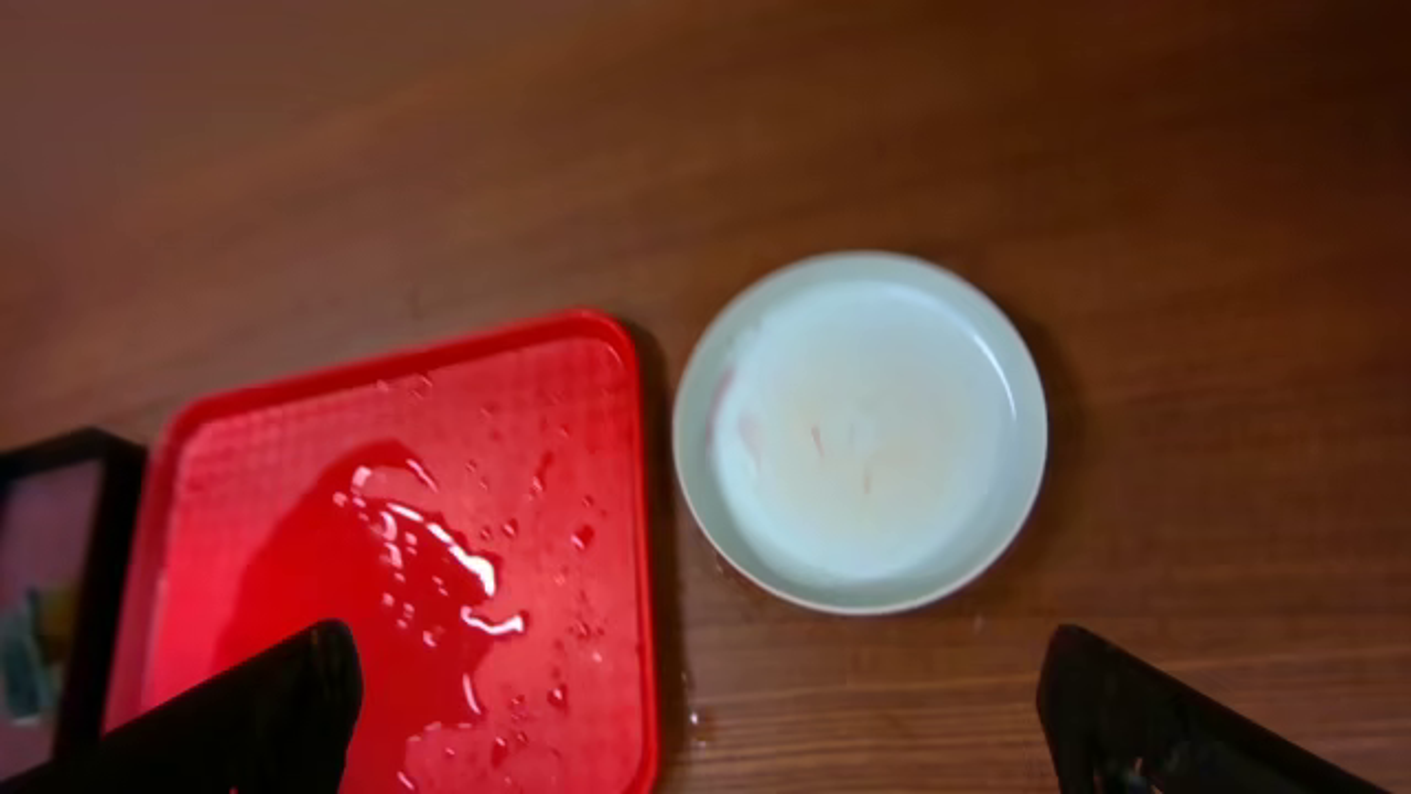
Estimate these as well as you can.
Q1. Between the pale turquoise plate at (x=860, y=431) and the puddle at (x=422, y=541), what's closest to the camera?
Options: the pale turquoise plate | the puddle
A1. the pale turquoise plate

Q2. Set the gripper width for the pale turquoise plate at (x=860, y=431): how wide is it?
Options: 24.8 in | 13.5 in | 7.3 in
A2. 7.3 in

